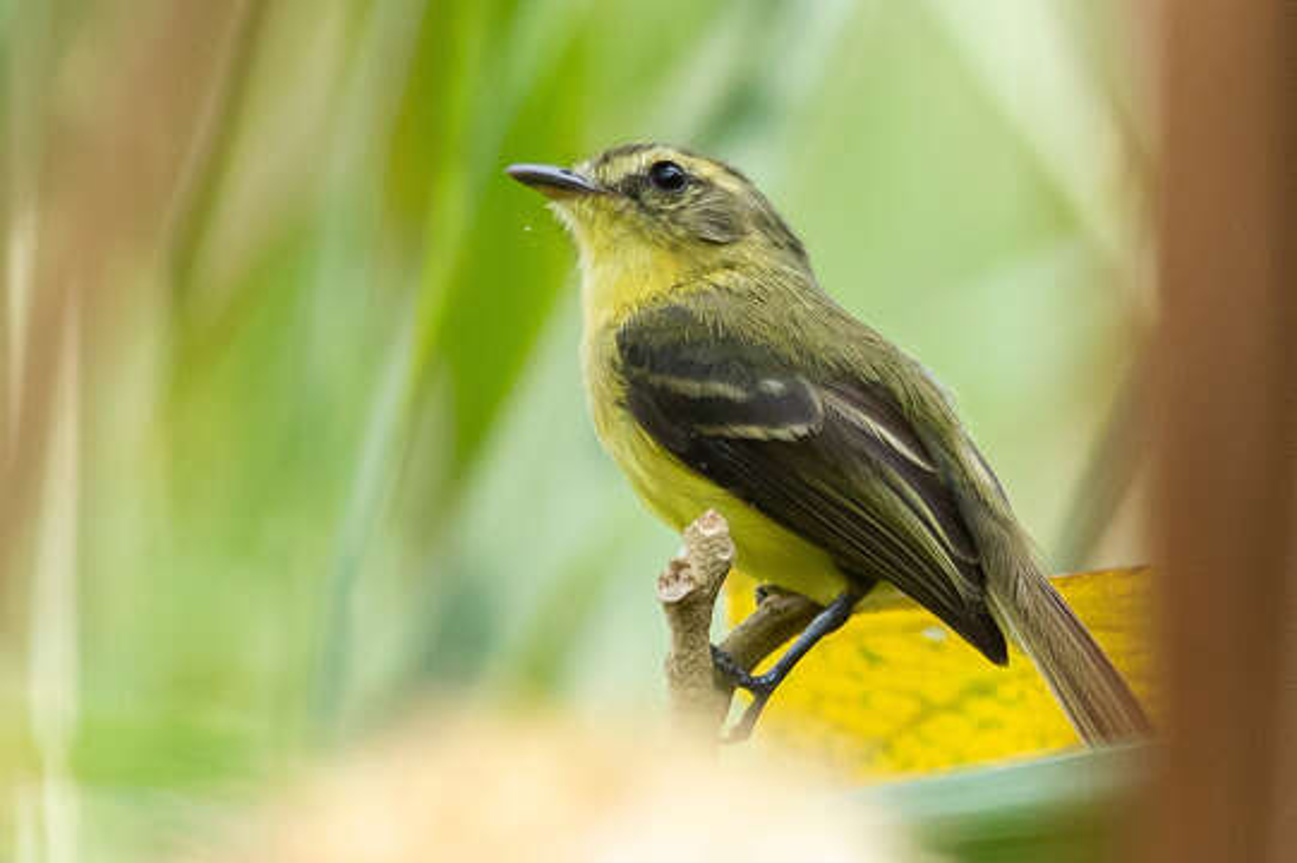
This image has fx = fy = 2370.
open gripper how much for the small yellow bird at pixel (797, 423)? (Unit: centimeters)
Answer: My estimate is 3.5 centimeters.
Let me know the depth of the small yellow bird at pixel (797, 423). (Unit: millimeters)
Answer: About 290 millimeters from the camera.
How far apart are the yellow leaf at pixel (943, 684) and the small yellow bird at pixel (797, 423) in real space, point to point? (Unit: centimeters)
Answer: Approximately 3.6 centimeters.
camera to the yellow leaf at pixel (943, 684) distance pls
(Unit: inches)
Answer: It's roughly 11.4 inches from the lens.
